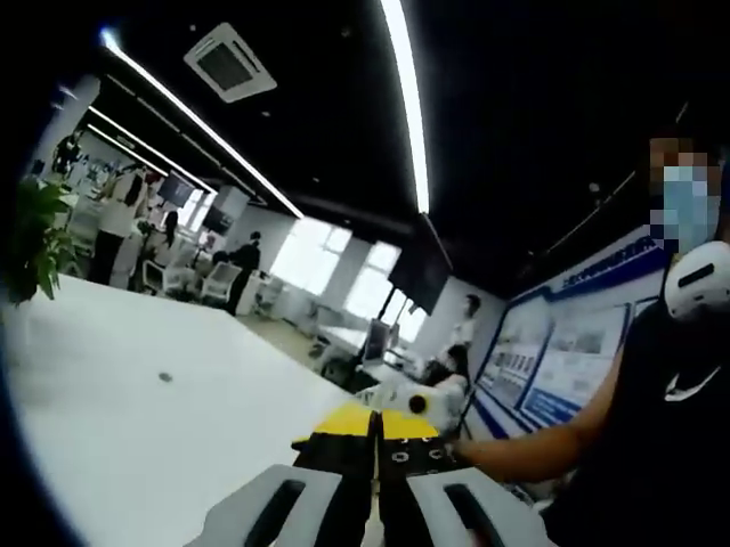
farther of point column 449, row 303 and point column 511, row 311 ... point column 449, row 303
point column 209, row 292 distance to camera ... 8.5 ft
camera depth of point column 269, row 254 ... 17.3 ft
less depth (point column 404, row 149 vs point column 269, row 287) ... point column 404, row 149
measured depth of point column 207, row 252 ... 9.7 ft
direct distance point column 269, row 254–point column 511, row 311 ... 17.5 ft
